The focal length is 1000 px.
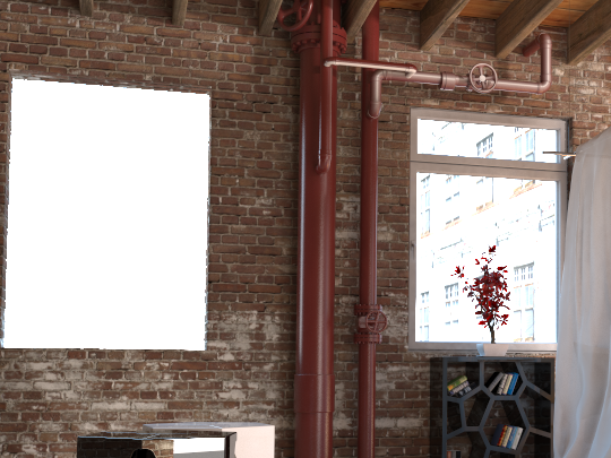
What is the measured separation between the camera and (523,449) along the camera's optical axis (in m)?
7.11

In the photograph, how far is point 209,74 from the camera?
7.09m

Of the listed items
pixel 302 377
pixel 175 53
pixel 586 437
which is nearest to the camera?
pixel 586 437

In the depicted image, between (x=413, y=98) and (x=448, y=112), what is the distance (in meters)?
0.31

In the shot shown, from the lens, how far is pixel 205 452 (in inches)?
142

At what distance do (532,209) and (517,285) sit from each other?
1.95ft

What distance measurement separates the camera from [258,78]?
281 inches

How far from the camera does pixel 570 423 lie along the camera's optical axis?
5817 millimetres

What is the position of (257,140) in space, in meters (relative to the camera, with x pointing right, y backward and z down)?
(-0.33, -7.09, -0.60)

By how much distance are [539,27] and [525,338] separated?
2.36 m

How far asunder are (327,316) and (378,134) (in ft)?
4.69

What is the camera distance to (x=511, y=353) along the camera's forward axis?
7.20 m

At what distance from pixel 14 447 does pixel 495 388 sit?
322cm

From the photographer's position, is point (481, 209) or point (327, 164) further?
point (481, 209)

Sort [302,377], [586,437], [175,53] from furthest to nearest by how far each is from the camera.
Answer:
[175,53] > [302,377] > [586,437]

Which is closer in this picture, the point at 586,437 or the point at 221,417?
the point at 586,437

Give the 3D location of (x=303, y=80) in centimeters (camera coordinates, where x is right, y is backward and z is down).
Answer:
(-1, -695, -100)

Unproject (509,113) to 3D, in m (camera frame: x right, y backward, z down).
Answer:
(1.54, -7.53, -0.87)

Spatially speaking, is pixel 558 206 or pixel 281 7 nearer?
pixel 281 7

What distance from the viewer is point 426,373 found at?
7.06 metres

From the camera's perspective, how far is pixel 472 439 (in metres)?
6.98

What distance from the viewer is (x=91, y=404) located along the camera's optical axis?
21.8 feet

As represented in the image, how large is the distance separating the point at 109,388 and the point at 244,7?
109 inches
